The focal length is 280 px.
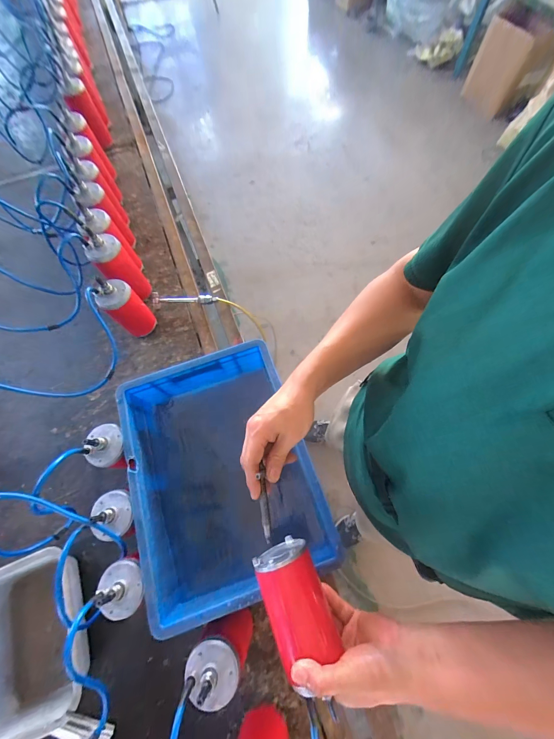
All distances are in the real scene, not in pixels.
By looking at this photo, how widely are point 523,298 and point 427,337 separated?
0.072 metres

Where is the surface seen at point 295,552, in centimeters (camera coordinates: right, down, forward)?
(2.3, 23.3, 35.5)

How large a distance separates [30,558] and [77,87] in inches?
47.66

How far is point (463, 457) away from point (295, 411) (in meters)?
0.193

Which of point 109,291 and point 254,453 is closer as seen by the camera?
point 254,453

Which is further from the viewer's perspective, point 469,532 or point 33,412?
point 33,412

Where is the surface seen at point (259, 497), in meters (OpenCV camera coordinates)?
(-0.023, 0.170, 0.371)

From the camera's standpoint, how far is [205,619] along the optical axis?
0.392 metres

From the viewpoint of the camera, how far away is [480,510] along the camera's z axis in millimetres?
224

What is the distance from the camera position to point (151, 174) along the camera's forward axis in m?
0.937

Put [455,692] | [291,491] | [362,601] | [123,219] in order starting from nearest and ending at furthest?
[455,692] < [291,491] < [123,219] < [362,601]

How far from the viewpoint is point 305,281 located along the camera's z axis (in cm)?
175.3

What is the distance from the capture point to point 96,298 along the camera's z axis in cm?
58.9

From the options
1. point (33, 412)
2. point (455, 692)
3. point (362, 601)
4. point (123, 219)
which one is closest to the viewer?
point (455, 692)

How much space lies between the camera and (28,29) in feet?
2.931

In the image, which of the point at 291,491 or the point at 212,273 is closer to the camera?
the point at 291,491

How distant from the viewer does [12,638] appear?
493 mm

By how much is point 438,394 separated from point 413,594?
129.9 centimetres

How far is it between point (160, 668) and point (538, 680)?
533 millimetres

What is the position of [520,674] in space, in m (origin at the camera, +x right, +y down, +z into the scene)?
(0.236, 0.296, 0.270)

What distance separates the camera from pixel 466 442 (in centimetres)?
22.3

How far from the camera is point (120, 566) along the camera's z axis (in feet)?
1.401

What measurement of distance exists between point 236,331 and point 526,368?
60.2 cm
